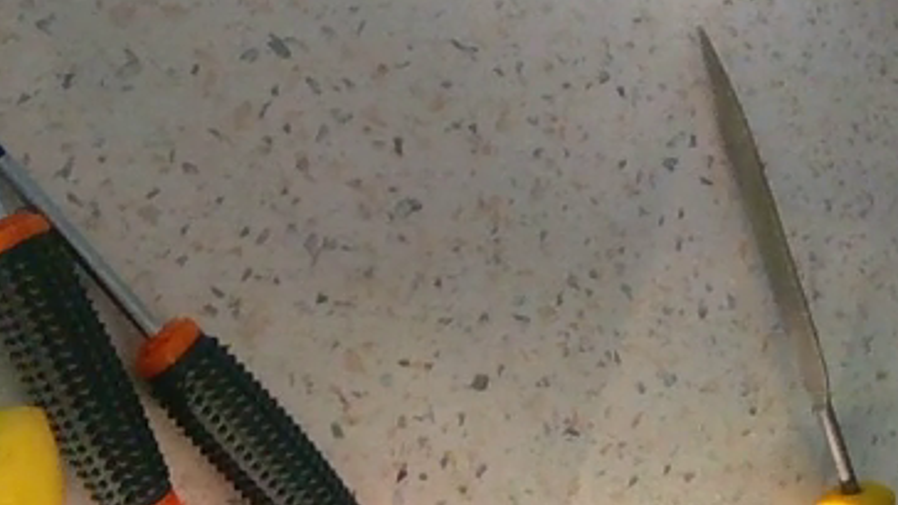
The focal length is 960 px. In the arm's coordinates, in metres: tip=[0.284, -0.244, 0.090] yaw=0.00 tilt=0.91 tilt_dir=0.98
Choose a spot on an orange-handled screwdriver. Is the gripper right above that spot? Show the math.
Orange-handled screwdriver: pixel (53, 331)
Spot straight below the gripper: (235, 424)
Offset right in the image ≈ -0.027 m
Offset up in the image ≈ 0.013 m
Image right, in the arm's axes = (cos(yaw), sin(yaw)) = (cos(0.00), sin(0.00)) = (1.000, 0.000)
Image up, in the arm's axes = (-sin(yaw), cos(yaw)) = (0.000, 1.000)
Move = offset right * image right + offset up * image up = -0.027 * (1.000, 0.000) + 0.013 * (0.000, 1.000) = (-0.027, 0.013) m
New position = tip + move = (0.284, -0.244) + (-0.027, 0.013) = (0.257, -0.231) m
Distance to move = sqrt((-0.027)^2 + 0.013^2) = 0.030 m
Lined up (within 0.02 m)? 0.030 >= 0.02, so no
